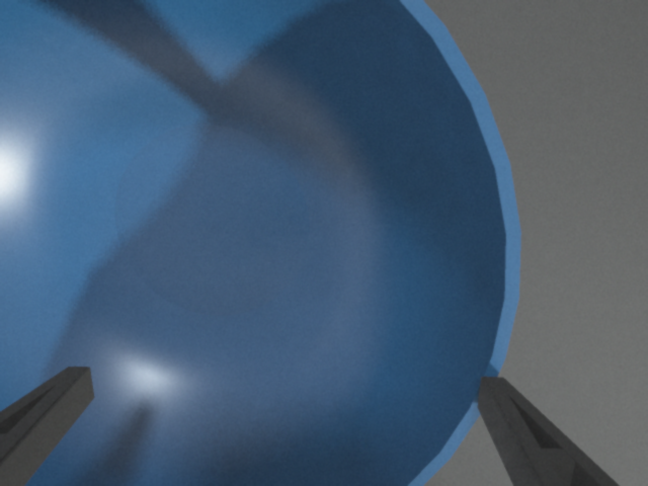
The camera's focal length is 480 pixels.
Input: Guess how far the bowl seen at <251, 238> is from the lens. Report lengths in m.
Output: 0.161 m.
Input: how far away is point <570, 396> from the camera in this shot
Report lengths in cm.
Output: 17.5 cm.
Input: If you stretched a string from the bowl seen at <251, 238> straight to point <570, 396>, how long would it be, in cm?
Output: 12.9 cm.
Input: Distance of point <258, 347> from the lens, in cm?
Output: 16.9 cm.
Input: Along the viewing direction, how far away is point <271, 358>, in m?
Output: 0.167 m.
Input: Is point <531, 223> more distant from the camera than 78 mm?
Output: Yes.
